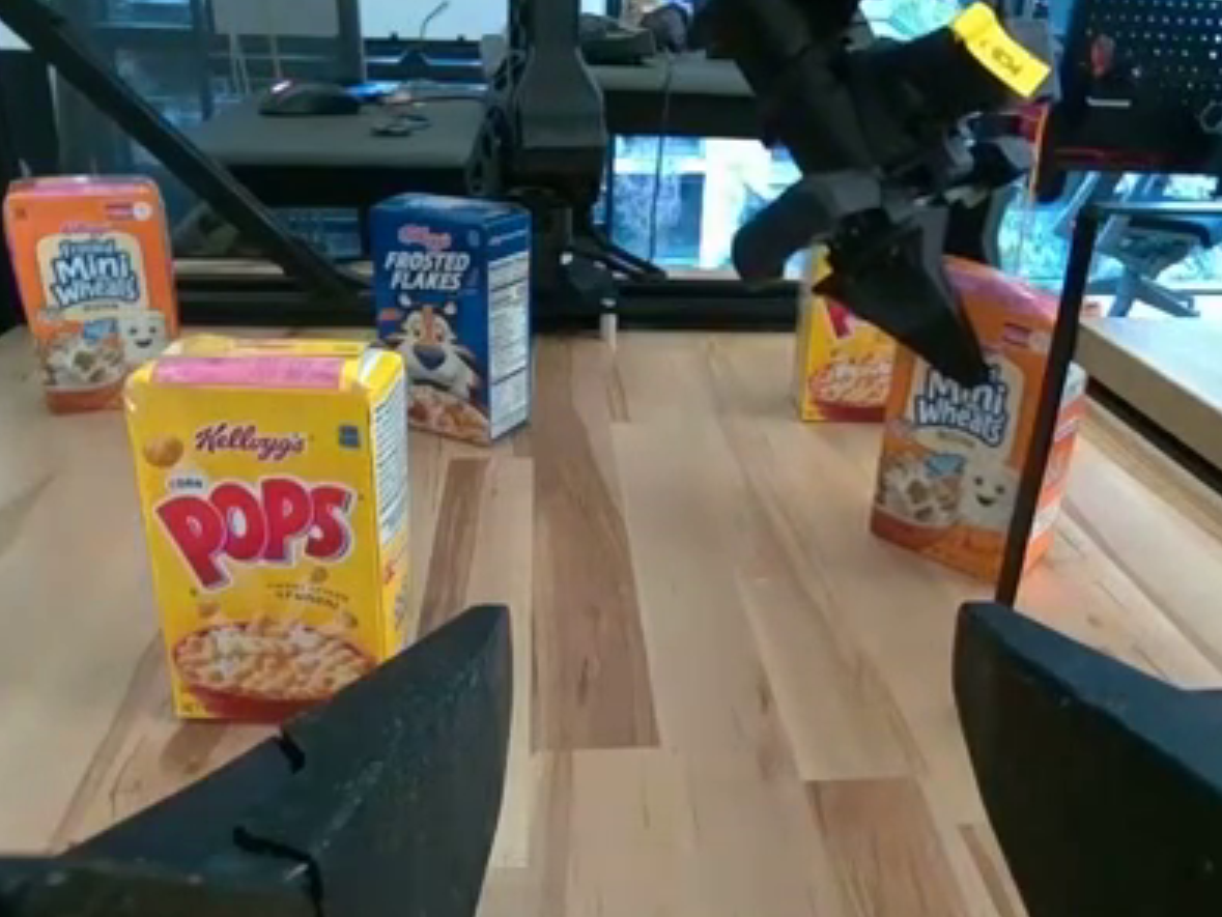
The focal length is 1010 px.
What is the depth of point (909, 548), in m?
0.470
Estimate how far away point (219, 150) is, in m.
1.040
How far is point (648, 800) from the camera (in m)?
0.318
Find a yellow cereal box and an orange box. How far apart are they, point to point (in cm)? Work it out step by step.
Yellow cereal box: pixel (268, 433), depth ≈ 29.9 cm
Orange box: pixel (82, 222), depth ≈ 53.2 cm
Offset in the image plane ≈ 22.4 cm
Depth offset = 53.2 - 29.9 = 23.3 cm
Distance = sqrt(offset in the image plane^2 + depth offset^2) = sqrt(22.4^2 + 23.3^2) = 32.3 cm
